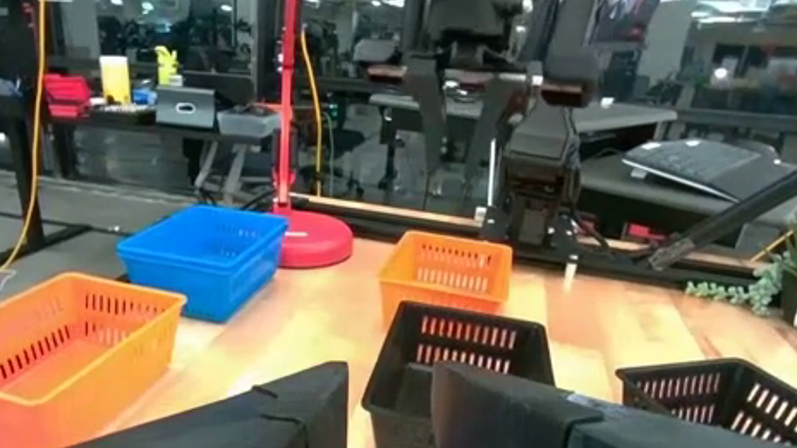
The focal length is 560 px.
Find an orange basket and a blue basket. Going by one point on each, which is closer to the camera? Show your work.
Orange basket: pixel (24, 378), depth ≈ 41.6 cm
Blue basket: pixel (177, 258), depth ≈ 48.1 cm
Compare the depths: 41.6 < 48.1
Closer: orange basket
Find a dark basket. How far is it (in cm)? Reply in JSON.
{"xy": [437, 335], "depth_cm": 44.6}
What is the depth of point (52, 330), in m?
0.445
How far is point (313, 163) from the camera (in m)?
3.035
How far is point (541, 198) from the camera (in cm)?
68.4
